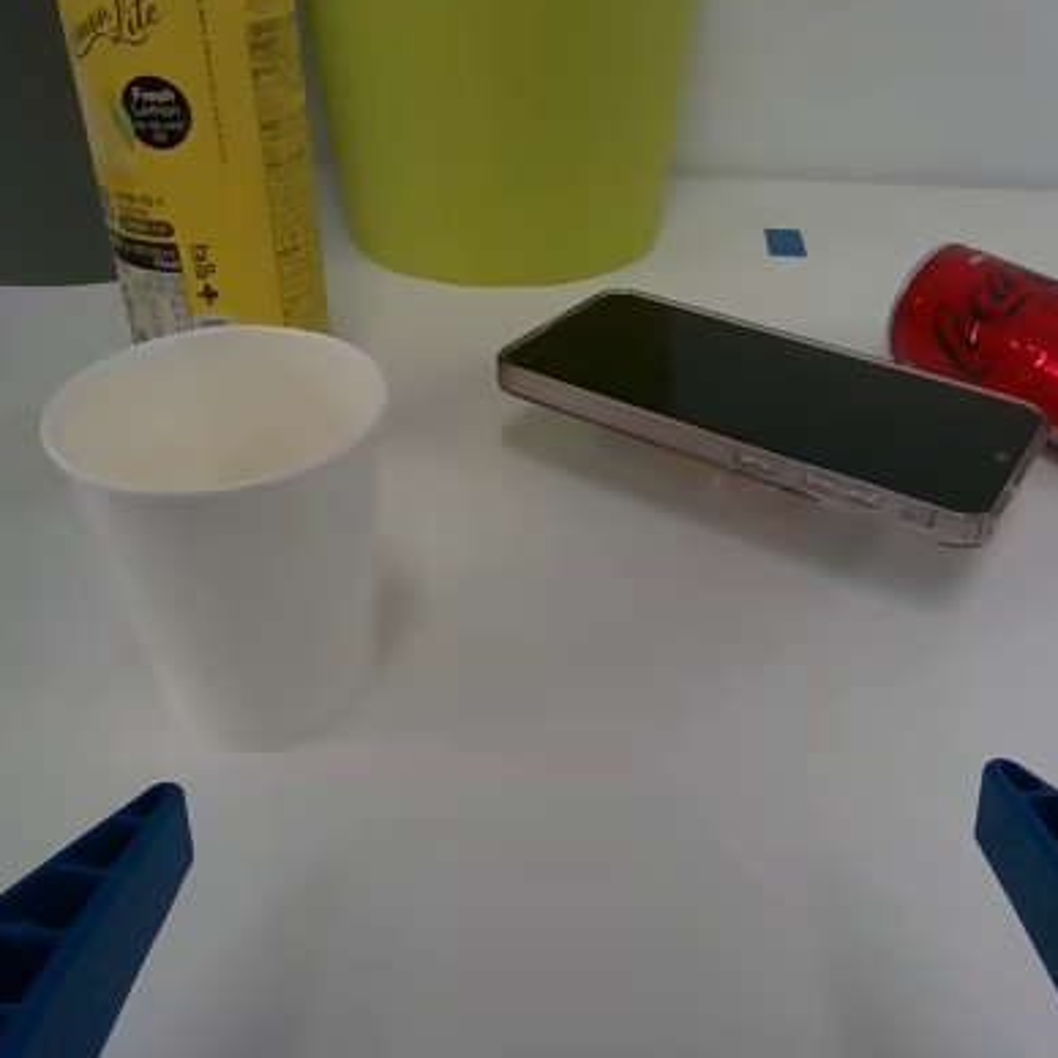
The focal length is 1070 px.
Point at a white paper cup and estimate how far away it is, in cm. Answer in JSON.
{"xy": [235, 511], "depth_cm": 20.5}
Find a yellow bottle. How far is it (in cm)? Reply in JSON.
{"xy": [178, 14], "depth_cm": 27.7}
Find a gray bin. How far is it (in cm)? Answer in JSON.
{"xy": [14, 178], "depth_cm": 44.0}
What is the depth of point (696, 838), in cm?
24.0
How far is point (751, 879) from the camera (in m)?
0.23
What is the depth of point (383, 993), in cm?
20.7
